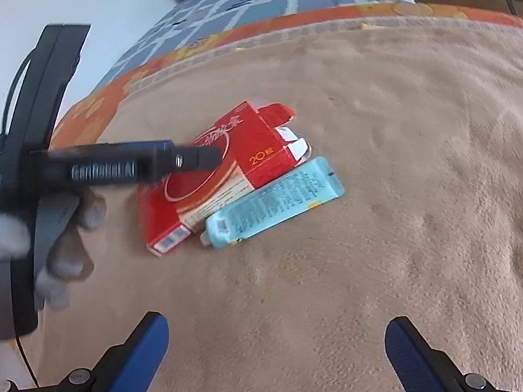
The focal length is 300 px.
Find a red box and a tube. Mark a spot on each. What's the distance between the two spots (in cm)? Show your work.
Red box: at (252, 155), depth ~ 22.0 cm
Tube: at (276, 204), depth ~ 21.7 cm
Gap in the image plane ~ 4.1 cm
Depth gap = 22.0 - 21.7 = 0.3 cm
Total distance = sqrt(gap in the image plane**2 + depth gap**2) = sqrt(4.1**2 + 0.3**2) = 4.1 cm
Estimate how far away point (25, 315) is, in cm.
15.5
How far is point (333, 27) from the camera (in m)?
0.321
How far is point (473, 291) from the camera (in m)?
0.147
